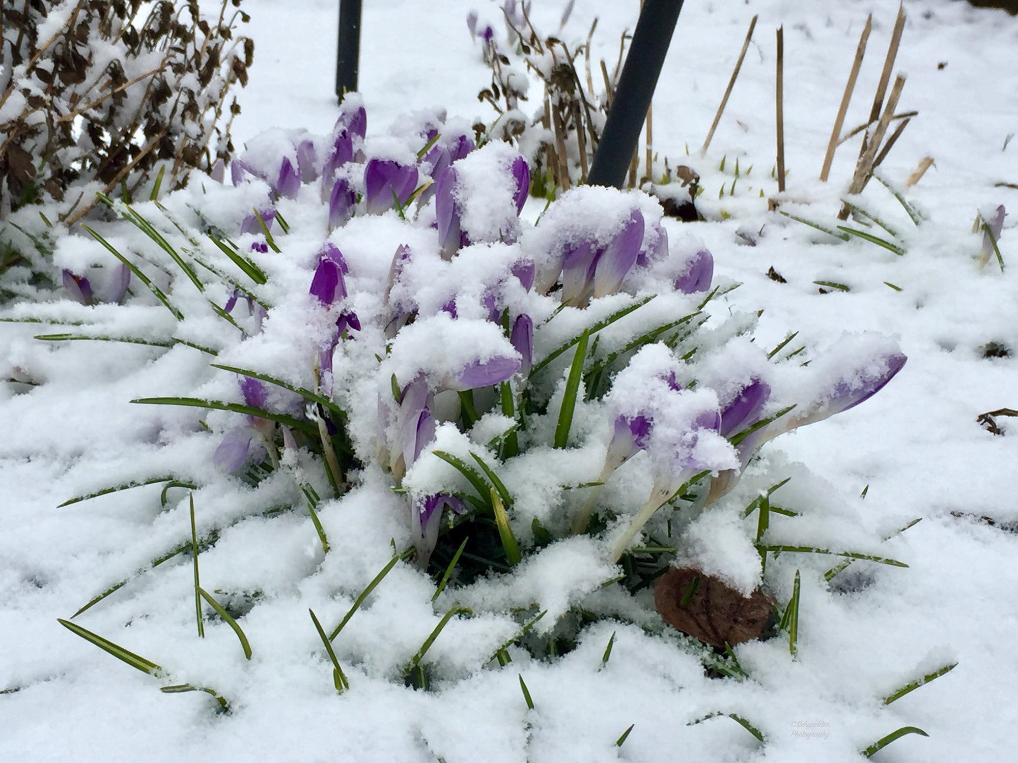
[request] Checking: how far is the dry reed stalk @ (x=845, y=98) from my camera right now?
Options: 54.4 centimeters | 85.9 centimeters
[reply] 85.9 centimeters
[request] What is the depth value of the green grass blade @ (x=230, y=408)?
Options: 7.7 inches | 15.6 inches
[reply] 15.6 inches
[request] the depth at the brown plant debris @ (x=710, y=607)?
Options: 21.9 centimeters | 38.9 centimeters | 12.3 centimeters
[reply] 38.9 centimeters
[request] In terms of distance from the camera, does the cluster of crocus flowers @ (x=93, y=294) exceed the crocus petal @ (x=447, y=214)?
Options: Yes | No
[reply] Yes
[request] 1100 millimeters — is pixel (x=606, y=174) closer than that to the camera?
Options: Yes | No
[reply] Yes
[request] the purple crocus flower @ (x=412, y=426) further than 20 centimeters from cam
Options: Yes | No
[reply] Yes
